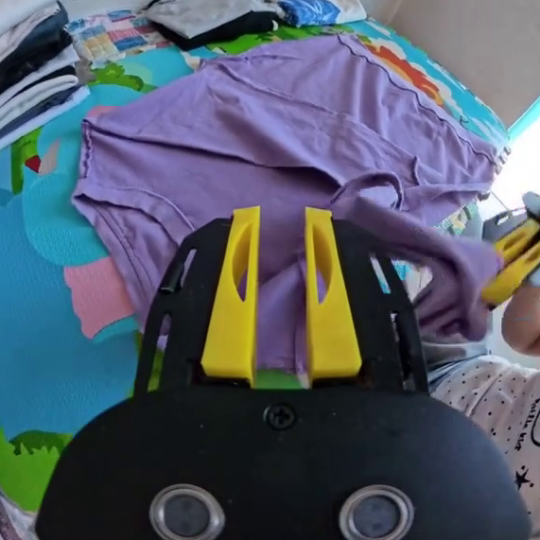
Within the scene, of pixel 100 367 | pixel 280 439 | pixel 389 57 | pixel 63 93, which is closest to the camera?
pixel 280 439

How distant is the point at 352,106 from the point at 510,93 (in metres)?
1.495

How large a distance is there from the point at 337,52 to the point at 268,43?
0.185 metres

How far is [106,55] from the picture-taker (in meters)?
0.398

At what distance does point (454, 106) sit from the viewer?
53.0 centimetres

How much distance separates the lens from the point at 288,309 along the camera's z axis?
0.992 feet

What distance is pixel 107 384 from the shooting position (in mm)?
259

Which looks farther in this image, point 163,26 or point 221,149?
point 163,26

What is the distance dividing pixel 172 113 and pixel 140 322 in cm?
31.8

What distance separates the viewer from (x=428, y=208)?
1.273 ft

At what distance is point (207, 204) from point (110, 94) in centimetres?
31.5

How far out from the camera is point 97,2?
387 millimetres

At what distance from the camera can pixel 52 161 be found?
314 mm

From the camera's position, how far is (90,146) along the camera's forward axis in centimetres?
32.3

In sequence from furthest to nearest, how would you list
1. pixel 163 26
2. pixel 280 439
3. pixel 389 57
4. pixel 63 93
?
pixel 389 57
pixel 163 26
pixel 63 93
pixel 280 439

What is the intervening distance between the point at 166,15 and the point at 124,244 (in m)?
0.608

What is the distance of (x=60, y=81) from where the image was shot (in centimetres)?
27.4

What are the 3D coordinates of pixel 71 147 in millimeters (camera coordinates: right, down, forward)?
(-324, -174, 327)

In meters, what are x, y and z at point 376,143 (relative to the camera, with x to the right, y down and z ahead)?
(0.187, -0.213, 0.399)

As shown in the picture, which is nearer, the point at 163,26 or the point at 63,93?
the point at 63,93

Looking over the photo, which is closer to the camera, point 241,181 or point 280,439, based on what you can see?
point 280,439

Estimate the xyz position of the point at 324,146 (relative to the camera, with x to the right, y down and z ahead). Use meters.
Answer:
(0.089, -0.199, 0.393)

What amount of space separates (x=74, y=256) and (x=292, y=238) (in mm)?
283
